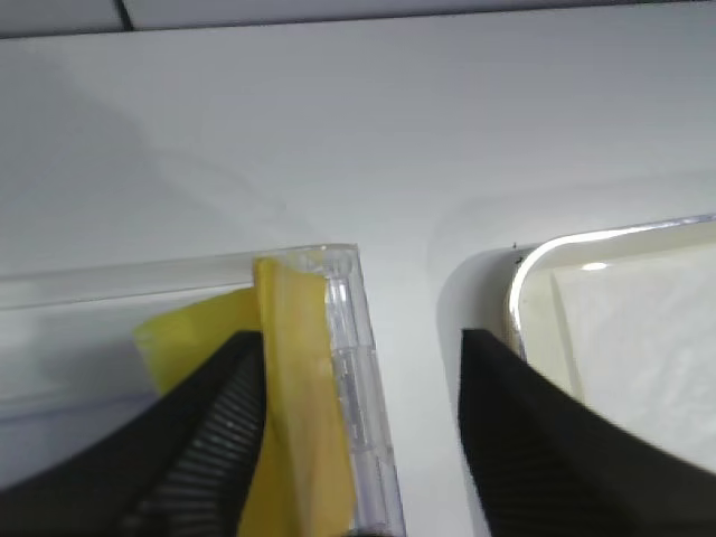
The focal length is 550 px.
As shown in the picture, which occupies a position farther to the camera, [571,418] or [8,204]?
[8,204]

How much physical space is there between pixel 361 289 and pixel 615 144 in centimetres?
13.6

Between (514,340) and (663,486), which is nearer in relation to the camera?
(663,486)

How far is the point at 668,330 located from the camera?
9.45 inches

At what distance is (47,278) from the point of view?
0.201 m

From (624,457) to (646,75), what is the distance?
0.241m

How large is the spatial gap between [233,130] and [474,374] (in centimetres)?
15.4

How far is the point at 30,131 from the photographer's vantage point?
0.208 meters

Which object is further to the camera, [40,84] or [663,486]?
[40,84]

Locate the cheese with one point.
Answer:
(297, 386)

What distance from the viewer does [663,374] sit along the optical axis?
0.775 feet

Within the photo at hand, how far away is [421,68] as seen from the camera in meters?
0.241

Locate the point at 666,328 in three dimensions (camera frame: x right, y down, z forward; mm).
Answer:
(133, 37, 240)

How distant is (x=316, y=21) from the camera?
9.43 inches

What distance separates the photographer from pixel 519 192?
0.785ft

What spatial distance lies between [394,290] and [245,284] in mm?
59

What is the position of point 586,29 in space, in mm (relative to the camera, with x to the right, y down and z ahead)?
(106, -100, 259)

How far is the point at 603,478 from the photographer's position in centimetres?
6.4
